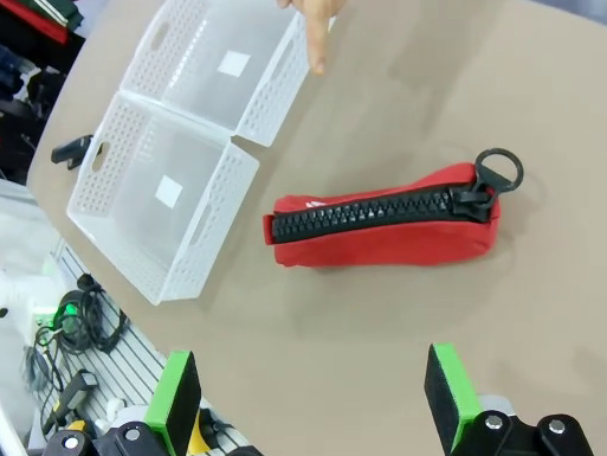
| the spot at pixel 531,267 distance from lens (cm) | 35.0 |
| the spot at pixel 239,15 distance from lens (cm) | 60.3 |
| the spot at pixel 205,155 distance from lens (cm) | 58.1 |
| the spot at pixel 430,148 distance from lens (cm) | 42.0 |
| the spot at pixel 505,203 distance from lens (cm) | 37.2 |
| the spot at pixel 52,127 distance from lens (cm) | 88.6 |
